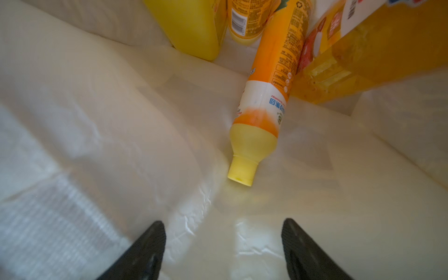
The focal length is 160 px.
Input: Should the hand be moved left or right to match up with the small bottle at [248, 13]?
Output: right
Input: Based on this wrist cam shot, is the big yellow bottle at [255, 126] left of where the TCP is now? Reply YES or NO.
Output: NO
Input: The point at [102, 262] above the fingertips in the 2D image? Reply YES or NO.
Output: NO
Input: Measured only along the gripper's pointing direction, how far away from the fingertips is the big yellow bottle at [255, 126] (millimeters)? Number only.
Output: 81
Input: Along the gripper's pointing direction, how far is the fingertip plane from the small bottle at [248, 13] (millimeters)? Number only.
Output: 148
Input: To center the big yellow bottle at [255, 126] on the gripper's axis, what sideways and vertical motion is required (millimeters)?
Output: 31 to the right; 29 up
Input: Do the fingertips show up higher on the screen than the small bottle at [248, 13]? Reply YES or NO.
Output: NO
